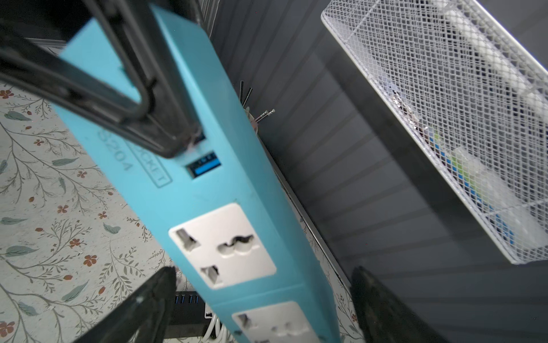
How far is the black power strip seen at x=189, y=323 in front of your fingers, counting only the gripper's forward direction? 9.7 cm
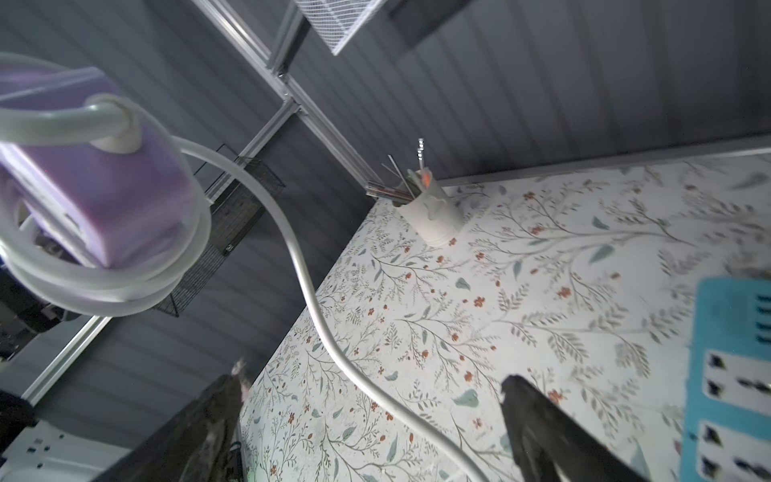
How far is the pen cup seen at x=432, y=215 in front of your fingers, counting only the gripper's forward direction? 39.0 cm
